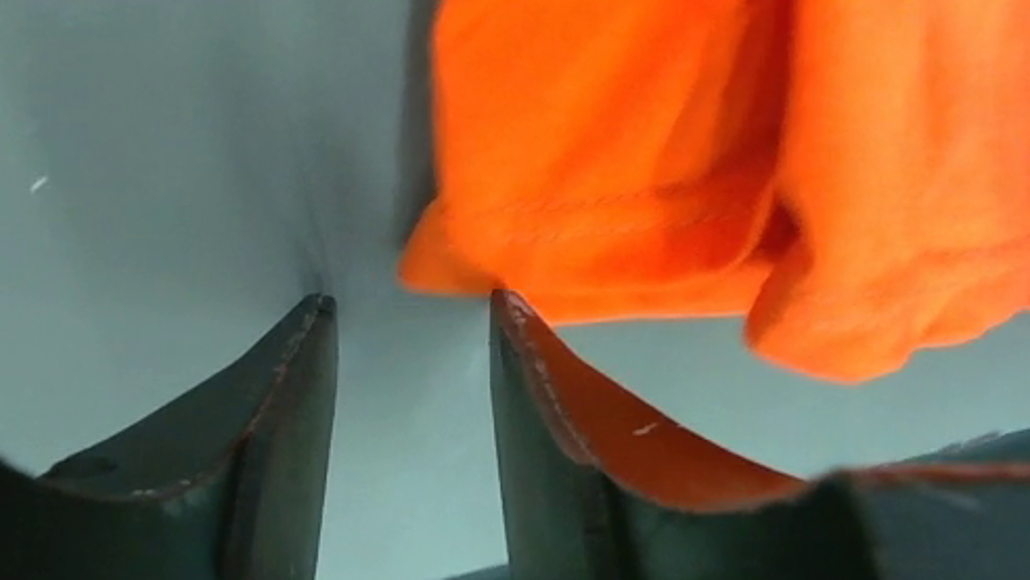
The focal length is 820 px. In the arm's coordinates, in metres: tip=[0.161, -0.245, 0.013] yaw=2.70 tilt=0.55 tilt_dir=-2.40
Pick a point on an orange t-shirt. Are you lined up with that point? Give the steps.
Orange t-shirt: at (750, 28)
Spot straight below the gripper: (405, 303)
Offset right in the image ≈ 0.056 m
Offset up in the image ≈ 0.051 m
Image right, in the arm's axes = (cos(yaw), sin(yaw)) = (cos(2.70), sin(2.70)) = (-0.904, 0.427)
Image up, in the arm's axes = (-sin(yaw), cos(yaw)) = (-0.427, -0.904)
Move = offset right × image right + offset up × image up = 0.056 × (-0.904, 0.427) + 0.051 × (-0.427, -0.904) = (-0.072, -0.022) m
New position = tip + move = (0.161, -0.245) + (-0.072, -0.022) = (0.089, -0.267) m
Length of the move = √((-0.072)² + (-0.022)²) = 0.075 m
Lined up (within 0.02 m)? 0.075 ≥ 0.02, so no
